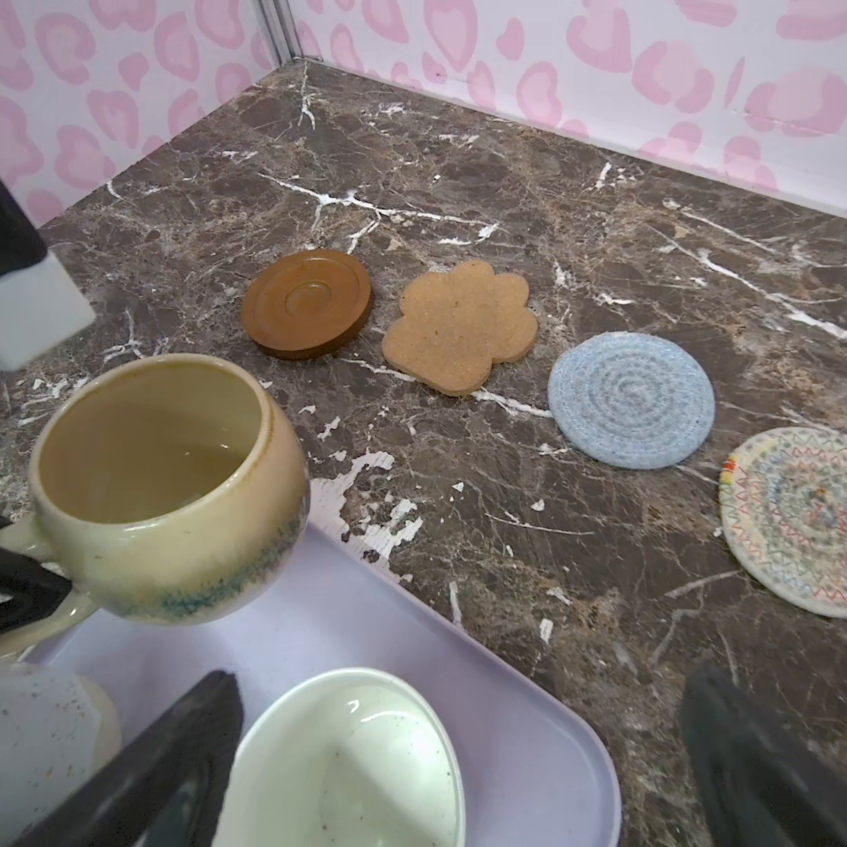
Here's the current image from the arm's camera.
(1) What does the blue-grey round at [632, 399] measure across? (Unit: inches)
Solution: 4 inches
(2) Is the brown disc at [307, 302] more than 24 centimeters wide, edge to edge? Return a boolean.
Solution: false
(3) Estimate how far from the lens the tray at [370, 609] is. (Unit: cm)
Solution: 27 centimeters
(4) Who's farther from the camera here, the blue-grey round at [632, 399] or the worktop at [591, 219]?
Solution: the worktop
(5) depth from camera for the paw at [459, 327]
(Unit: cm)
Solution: 37 centimeters
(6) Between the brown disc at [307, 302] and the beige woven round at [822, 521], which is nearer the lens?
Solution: the beige woven round
